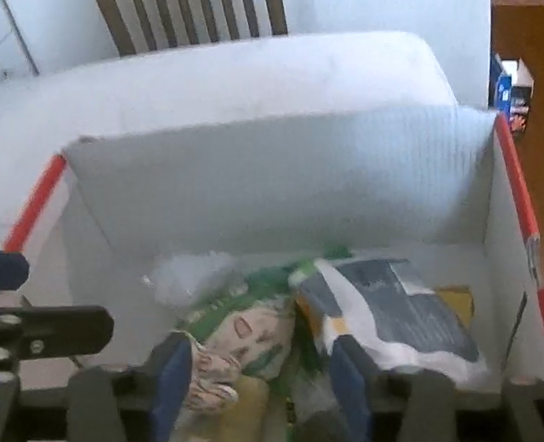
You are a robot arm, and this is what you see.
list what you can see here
open box, crumpled wrappers or packets, white table, slatted chair back, black gripper parts
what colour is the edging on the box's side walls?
red
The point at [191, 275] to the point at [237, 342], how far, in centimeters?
7.7 cm
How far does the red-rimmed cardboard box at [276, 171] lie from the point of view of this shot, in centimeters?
32.8 cm
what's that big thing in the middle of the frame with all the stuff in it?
an open cardboard box
